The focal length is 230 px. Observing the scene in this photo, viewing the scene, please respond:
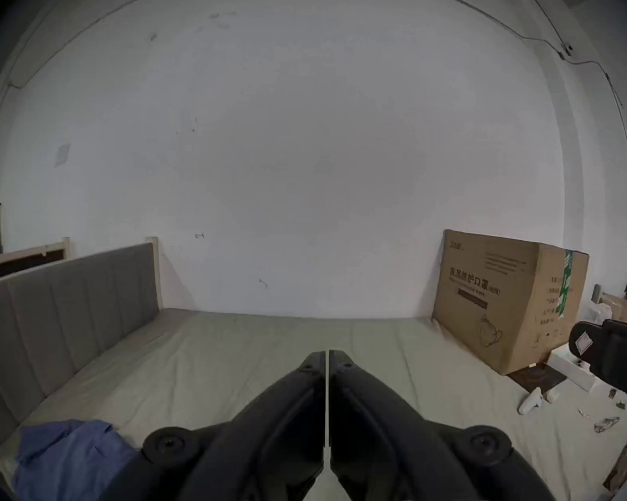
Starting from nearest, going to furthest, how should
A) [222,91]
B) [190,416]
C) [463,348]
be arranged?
[190,416], [463,348], [222,91]

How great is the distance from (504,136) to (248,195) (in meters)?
1.598

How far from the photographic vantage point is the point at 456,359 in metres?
0.694

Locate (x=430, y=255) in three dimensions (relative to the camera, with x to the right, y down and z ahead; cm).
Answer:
(62.4, 2.0, 109.8)

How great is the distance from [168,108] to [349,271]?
1355 millimetres

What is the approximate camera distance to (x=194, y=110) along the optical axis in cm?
95.5

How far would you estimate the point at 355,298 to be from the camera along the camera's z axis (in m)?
1.108

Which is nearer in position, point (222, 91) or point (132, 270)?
point (132, 270)

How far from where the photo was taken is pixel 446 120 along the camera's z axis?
0.994 meters

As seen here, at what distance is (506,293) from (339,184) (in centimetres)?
86.2

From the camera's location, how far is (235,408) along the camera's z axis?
0.471 m

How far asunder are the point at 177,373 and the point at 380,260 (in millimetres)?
990

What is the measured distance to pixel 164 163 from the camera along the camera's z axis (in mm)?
985

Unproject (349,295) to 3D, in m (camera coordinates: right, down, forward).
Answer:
(0.177, 0.223, 1.104)

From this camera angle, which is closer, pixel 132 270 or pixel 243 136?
pixel 132 270

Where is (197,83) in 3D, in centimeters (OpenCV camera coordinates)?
(-65.2, -92.8, 93.1)

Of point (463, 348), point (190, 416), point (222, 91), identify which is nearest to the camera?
point (190, 416)

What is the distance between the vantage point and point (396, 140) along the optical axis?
101.4cm

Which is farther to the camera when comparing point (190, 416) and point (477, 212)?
point (477, 212)

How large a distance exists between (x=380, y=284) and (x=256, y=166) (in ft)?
2.777

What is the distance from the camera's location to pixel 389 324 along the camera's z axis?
104.0 centimetres

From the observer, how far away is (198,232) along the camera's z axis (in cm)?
104.1

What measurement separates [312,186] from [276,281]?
486 mm
